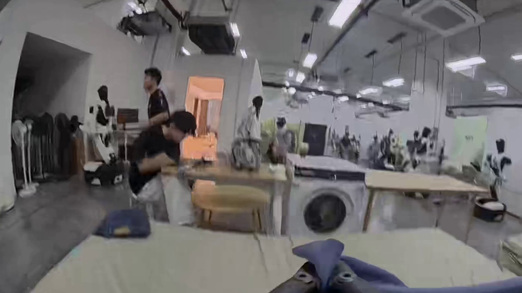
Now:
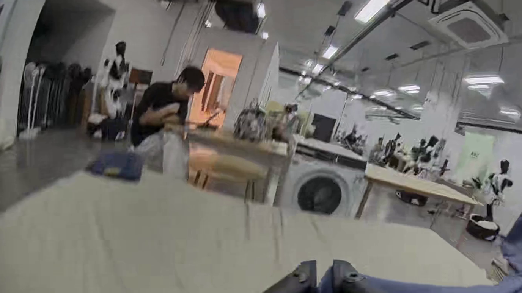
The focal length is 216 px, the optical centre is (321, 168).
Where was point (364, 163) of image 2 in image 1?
[362, 173]
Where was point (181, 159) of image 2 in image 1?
[184, 200]
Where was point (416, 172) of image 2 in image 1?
[415, 165]
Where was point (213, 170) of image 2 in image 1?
[216, 205]
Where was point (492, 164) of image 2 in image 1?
[488, 144]
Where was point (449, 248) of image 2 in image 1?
[457, 244]
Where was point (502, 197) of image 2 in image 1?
[503, 177]
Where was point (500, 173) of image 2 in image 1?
[498, 153]
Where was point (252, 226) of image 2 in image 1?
[267, 262]
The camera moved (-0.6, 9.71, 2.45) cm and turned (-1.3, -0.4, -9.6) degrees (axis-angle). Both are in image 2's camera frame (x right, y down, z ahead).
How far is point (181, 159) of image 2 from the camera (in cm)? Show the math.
Same point in image 1: (184, 200)
Lens distortion: too large to triangulate
Estimated depth ≈ 141.0 cm
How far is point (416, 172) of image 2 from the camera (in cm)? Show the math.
Same point in image 1: (415, 165)
Lens distortion: too large to triangulate
Estimated depth ≈ 448.1 cm
